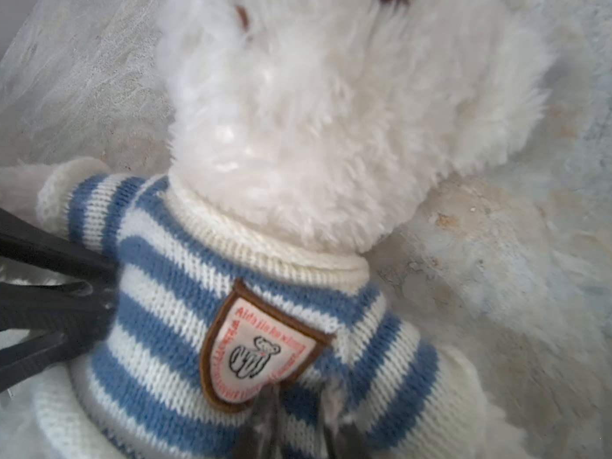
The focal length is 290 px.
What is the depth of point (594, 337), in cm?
10.8
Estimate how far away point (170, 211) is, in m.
0.09
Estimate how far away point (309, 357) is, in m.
0.09
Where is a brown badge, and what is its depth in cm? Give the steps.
Location: (261, 346)
Opposite edges: (222, 409), (282, 312)
Span in the image = sqrt((282 - 222)^2 + (409 - 312)^2) = 114 px
Real span ≈ 3.2 cm
Depth = focal length * real span / span in the image = 290 * 3.2 / 114 = 8.1 cm
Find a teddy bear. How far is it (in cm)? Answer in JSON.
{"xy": [351, 69], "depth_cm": 7.7}
